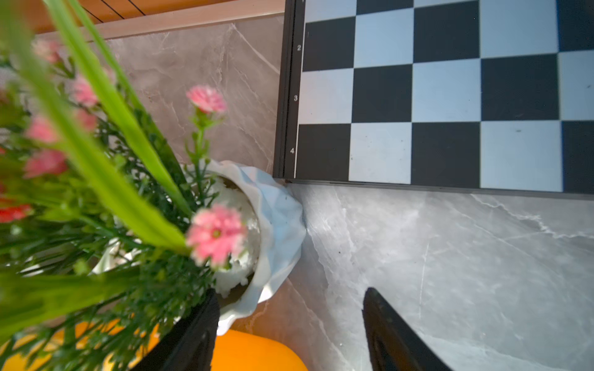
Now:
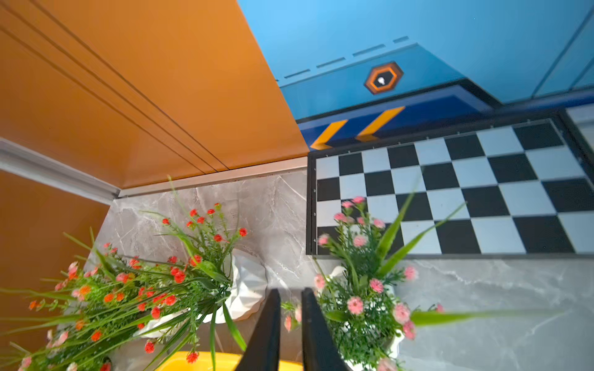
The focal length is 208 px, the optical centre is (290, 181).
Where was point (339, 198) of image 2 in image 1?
[350, 64]
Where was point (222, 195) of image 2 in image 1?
[129, 61]
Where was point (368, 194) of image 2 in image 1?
[414, 57]
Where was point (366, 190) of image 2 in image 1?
[411, 49]
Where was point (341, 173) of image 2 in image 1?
[359, 11]
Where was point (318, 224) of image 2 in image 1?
[302, 120]
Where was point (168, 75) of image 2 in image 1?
out of view
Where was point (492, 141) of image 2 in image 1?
out of view
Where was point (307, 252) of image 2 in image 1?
[276, 172]
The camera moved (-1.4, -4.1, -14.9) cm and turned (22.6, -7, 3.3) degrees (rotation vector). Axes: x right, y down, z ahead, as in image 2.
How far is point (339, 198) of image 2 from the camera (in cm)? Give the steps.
In image 1: (350, 64)
Lens distortion: small, but non-square pixels can throw off triangulation
Estimated depth: about 30.2 cm
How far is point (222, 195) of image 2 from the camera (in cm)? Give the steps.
In image 1: (129, 61)
Lens distortion: small, but non-square pixels can throw off triangulation
Estimated depth: about 43.7 cm
